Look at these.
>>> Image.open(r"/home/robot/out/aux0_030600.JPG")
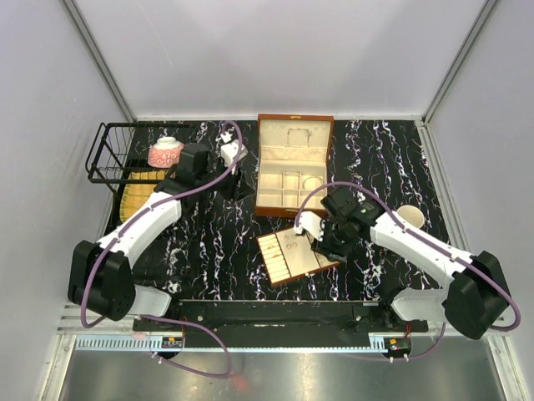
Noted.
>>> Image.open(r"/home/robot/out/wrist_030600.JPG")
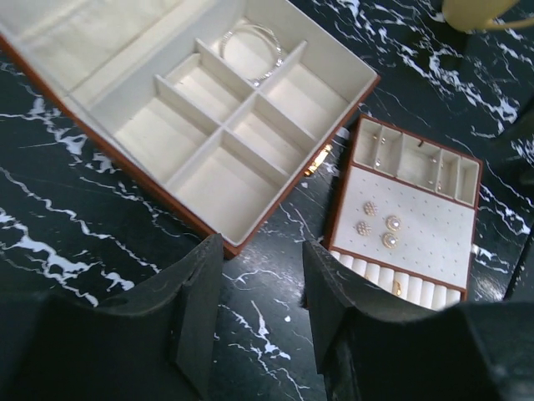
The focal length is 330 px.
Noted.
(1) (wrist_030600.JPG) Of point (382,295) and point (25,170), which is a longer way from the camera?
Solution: Point (25,170).
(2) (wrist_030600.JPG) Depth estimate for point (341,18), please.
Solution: 0.410 m.
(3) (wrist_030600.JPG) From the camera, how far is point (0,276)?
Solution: It's 0.274 m away.
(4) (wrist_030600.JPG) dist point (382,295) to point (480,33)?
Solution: Just about 0.527 m.
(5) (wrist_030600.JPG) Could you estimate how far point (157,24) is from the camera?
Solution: 0.290 m or so.
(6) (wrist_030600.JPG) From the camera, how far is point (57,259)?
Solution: Somewhere near 0.286 m.
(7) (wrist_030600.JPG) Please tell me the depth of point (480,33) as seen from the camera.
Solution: 0.451 m or so.
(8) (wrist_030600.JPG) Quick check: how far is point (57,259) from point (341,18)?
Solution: Close to 0.418 m.
